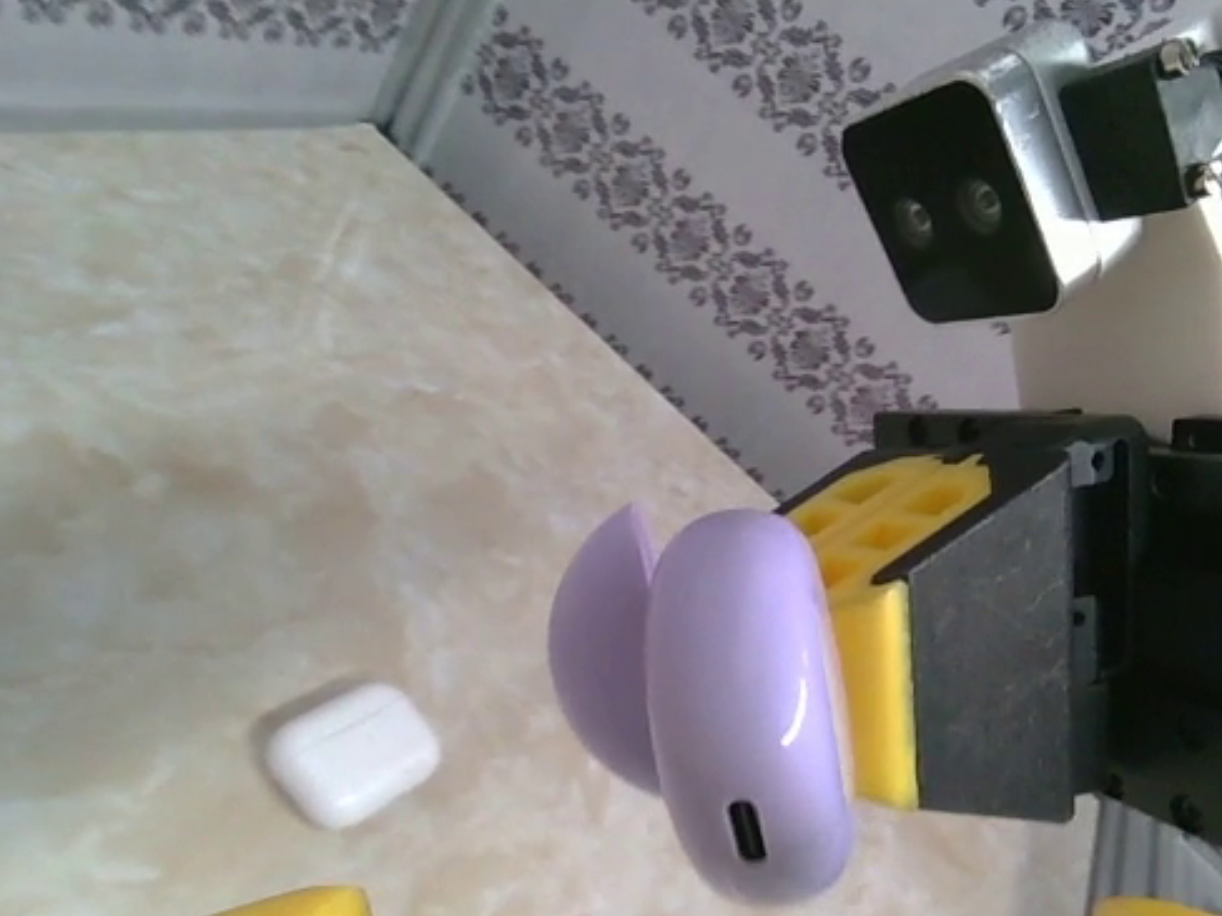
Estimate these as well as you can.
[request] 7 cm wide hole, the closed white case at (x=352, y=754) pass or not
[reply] Yes
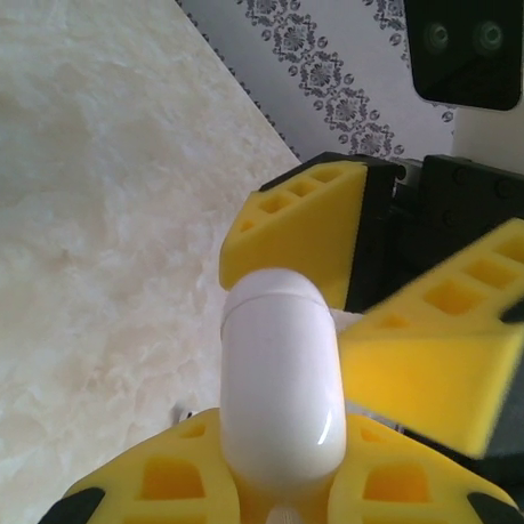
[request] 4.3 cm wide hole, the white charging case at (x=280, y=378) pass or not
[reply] Yes
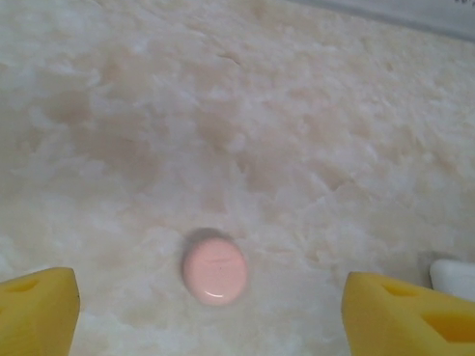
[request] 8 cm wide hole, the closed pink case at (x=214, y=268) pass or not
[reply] Yes
